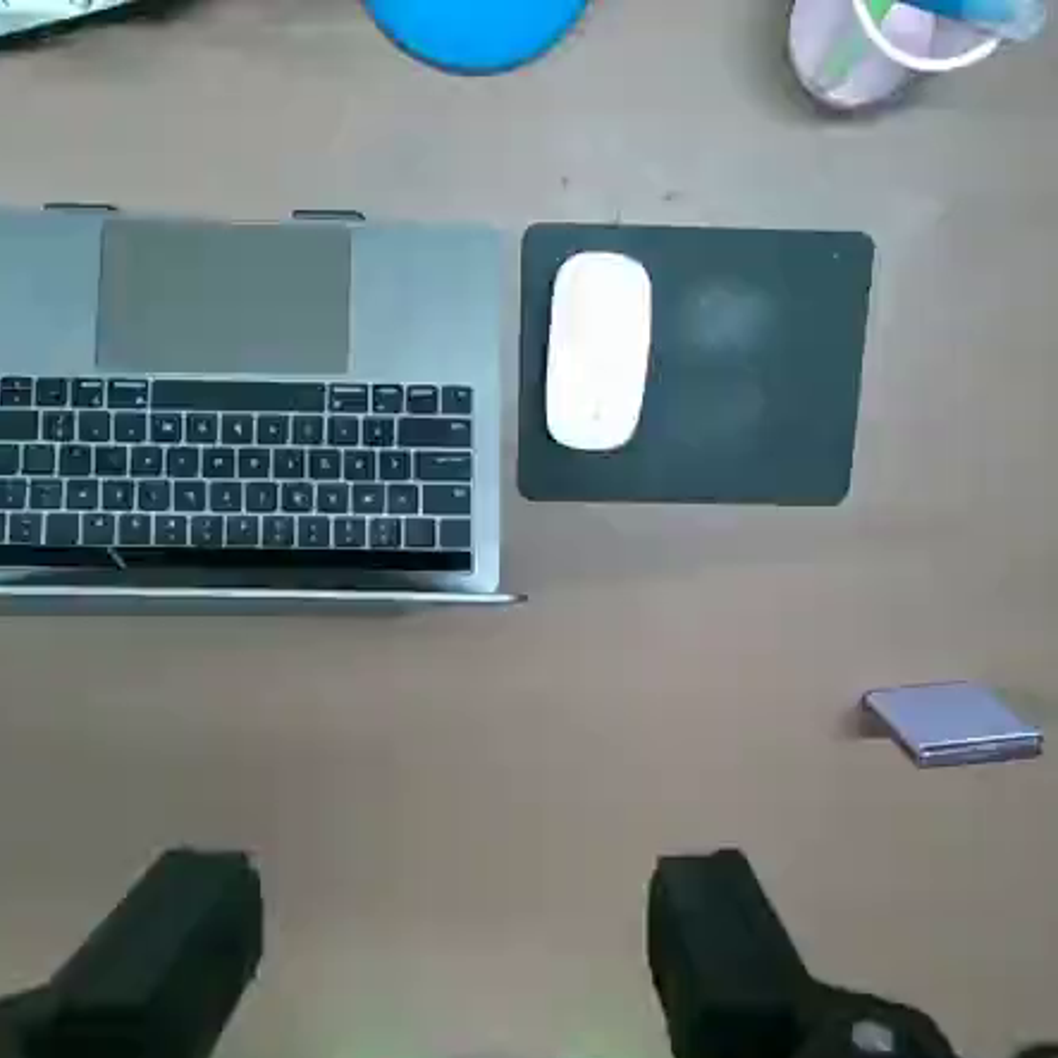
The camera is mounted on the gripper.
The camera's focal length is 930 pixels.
**Question:** Imagine someone sliding the mouse over to the laptop. Right or left, in the image?
**Answer:** left

**Question:** Is the 0.1 m opening of the gripper too small for the mouse? True or false?
**Answer:** false

**Question:** With respect to the phone, does the laptop appear down or up in the frame?
**Answer:** up

**Question:** The phone stays where it is. Does the laptop need to be moved left or right to reach it?
**Answer:** right

**Question:** To get the phone onto the mouse, is the required image direction down or up?
**Answer:** up

